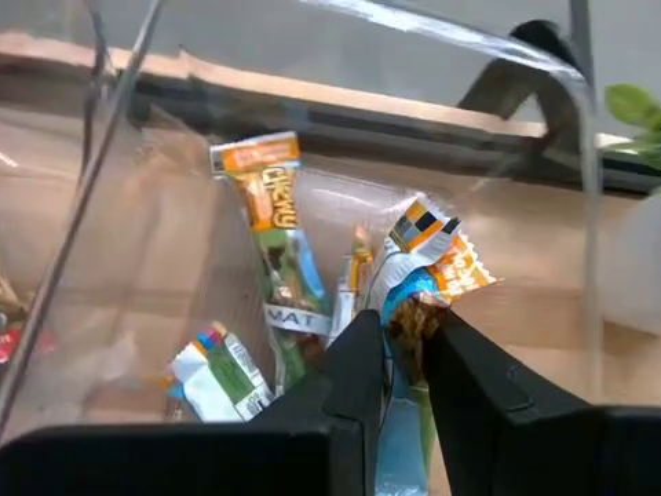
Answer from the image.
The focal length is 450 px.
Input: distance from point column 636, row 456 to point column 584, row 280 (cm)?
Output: 25.3 centimetres
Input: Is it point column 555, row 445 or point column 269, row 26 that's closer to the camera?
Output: Point column 555, row 445
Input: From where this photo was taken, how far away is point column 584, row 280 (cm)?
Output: 25.3 centimetres
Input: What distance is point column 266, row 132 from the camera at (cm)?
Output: 24.7 centimetres
